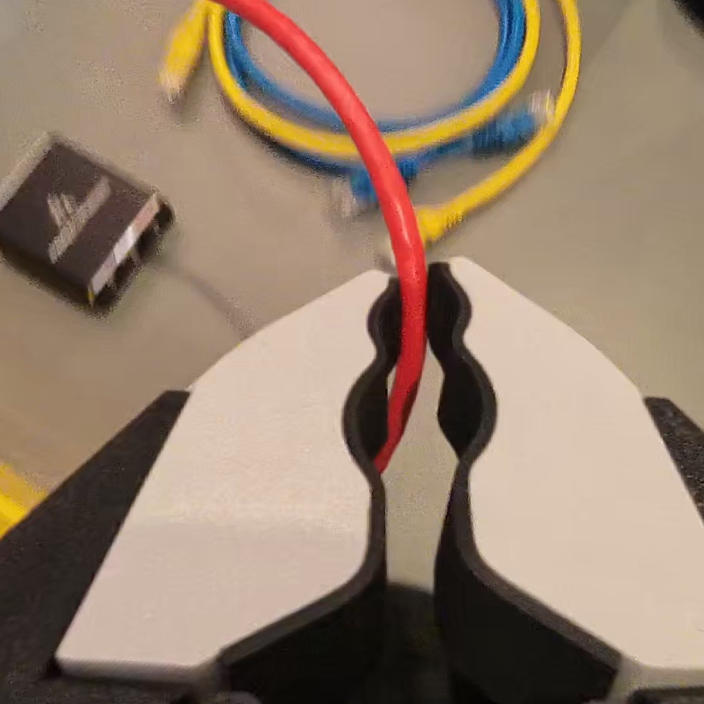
Input: please estimate depth for the small black switch at pixel <75, 219>
(in cm) Roughly is fine. Format: JSON
Output: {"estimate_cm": 31}
Input: How far from the camera would you say point <565, 497> is? (in cm) Roughly is fine. Format: JSON
Output: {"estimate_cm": 8}
Input: Taking depth into account, what's the distance between the small black switch at pixel <75, 219> and point <192, 12>? (in cm) Roughly is fine. Format: JSON
Output: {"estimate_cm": 12}
Input: I want to know how far point <215, 431> is from the camera. (in cm) Roughly is fine. Format: JSON
Output: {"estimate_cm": 9}
Input: Point <215, 431> is how far from point <492, 664>? (in cm) Roughly is fine. Format: JSON
Output: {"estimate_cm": 4}
Input: Quick one: depth of point <492, 664>? (in cm) Roughly is fine. Format: JSON
Output: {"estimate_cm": 7}
Input: Tell me if point <192, 12> is beyond 20 centimeters from the camera. Format: JSON
Output: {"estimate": true}
